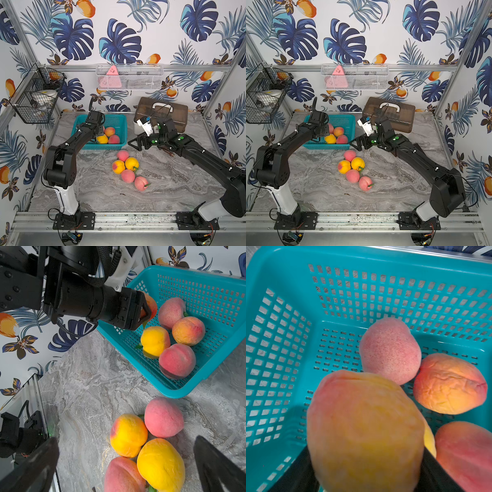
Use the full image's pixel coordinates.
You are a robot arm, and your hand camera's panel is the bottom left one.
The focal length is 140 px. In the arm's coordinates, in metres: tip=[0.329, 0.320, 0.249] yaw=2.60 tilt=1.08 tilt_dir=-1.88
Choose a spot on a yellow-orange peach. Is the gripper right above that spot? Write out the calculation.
Yellow-orange peach: pixel (151, 305)
Going straight down, the gripper lands at: (168, 455)
Error right in the picture ≈ 0.012 m (measured parallel to the ground, though from here the point appears left of the landing spot)
Error up in the picture ≈ 0.278 m
Picture right, in the arm's axes = (cos(yaw), sin(yaw)) = (cos(2.60), sin(2.60)) = (-0.857, 0.516)
Picture up, in the arm's axes = (-sin(yaw), cos(yaw)) = (-0.516, -0.857)
Move = error right × picture right + error up × picture up = 0.012 × (-0.857, 0.516) + 0.278 × (-0.516, -0.857) = (-0.154, -0.232) m
Goal = tip + move = (0.329, 0.320) + (-0.154, -0.232) = (0.175, 0.088) m
Length of the move = √((-0.154)² + (-0.232)²) = 0.278 m
Lined up (within 0.02 m)? 0.278 ≥ 0.02, so no
